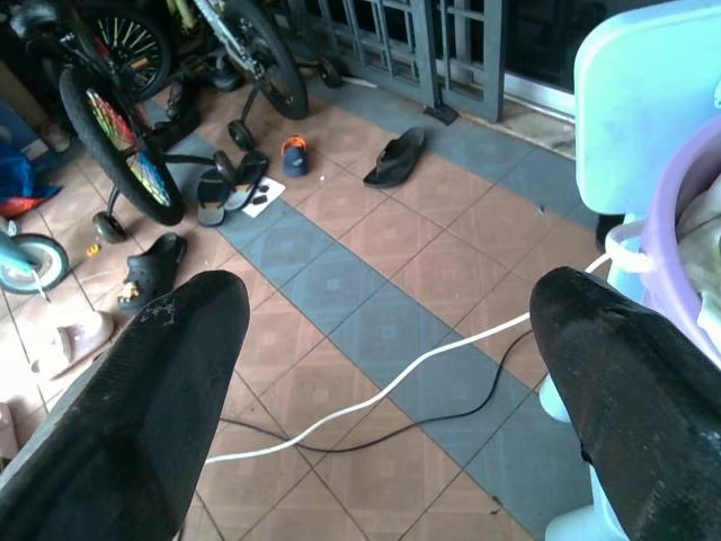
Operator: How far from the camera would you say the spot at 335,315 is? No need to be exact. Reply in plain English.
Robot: The spot at 335,315 lies at roughly 101 centimetres from the camera.
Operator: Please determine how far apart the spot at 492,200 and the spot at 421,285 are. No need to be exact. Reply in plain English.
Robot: Between the spot at 492,200 and the spot at 421,285, the distance is 28 centimetres.
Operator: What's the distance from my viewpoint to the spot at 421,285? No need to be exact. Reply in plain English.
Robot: The spot at 421,285 lies at roughly 100 centimetres from the camera.
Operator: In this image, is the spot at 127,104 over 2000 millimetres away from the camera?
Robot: no
